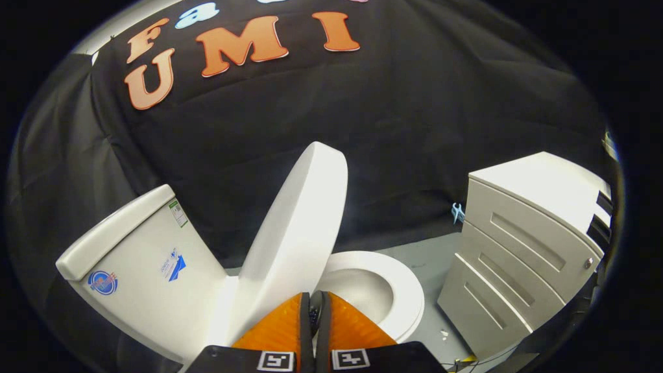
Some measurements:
Operator: I'd like the distance from the camera to the spot at pixel (451, 278). (in millimeters)
Robot: 579
Operator: I'd like the distance from the camera to the spot at pixel (415, 176). (in millimeters)
Robot: 1083
Operator: I'd like the distance from the camera to the spot at pixel (357, 359). (in millimeters)
Robot: 54
Operator: I'd like the distance from the camera to the spot at pixel (348, 189). (in millimeters)
Robot: 1049
